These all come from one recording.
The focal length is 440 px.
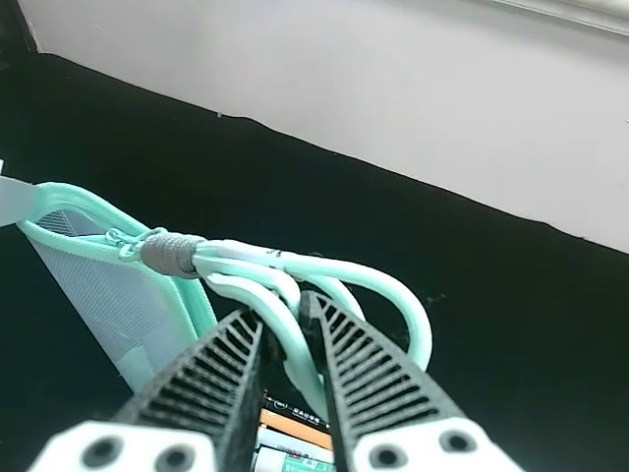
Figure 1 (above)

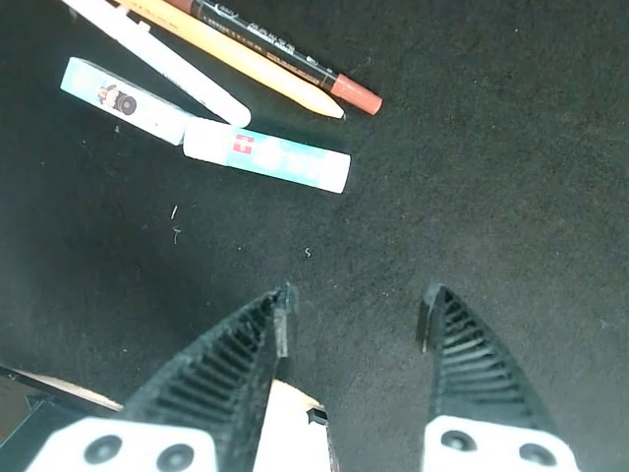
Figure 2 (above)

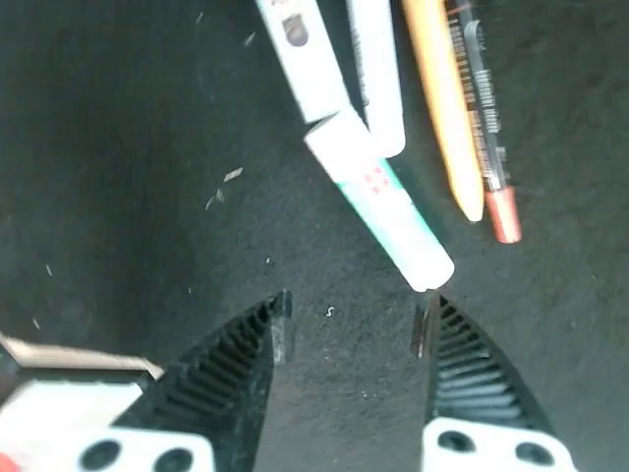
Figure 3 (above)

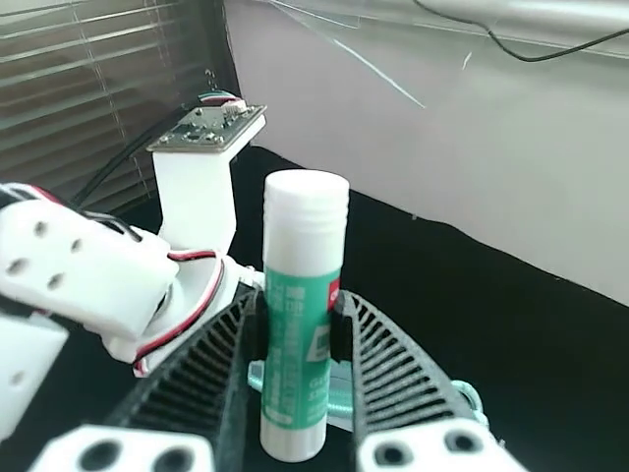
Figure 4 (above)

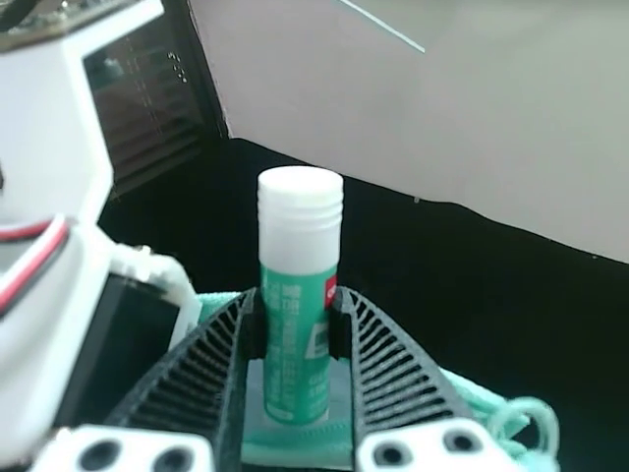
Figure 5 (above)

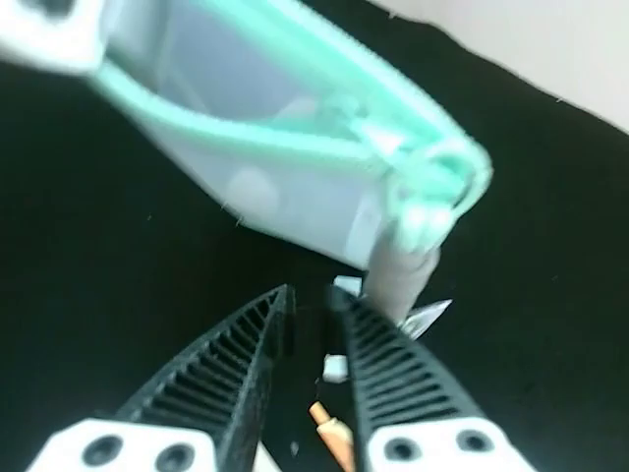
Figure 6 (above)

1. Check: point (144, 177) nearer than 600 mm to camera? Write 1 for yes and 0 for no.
1
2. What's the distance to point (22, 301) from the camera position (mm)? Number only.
282
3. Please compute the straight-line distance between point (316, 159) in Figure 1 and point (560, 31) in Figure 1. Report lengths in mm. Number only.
311
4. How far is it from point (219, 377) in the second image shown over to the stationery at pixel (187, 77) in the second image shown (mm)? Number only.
172
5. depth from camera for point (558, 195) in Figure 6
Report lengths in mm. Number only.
337
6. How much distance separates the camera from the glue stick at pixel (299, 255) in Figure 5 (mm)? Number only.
115
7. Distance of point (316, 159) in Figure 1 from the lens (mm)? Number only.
603
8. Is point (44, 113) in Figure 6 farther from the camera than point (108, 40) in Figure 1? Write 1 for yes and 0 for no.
0
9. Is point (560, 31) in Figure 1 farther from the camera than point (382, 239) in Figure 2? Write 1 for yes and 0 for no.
1
